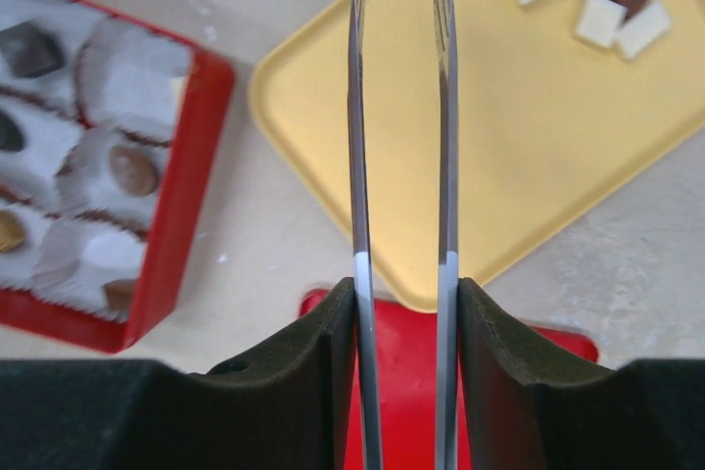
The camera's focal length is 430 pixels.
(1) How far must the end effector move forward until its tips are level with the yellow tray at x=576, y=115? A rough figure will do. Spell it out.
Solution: Nineteen centimetres.
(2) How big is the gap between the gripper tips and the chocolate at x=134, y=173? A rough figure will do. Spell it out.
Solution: Twenty-four centimetres.
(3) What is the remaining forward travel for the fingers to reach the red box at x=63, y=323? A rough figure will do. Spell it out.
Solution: Five centimetres.
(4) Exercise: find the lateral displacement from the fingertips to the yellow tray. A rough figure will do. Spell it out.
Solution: Twelve centimetres to the right.
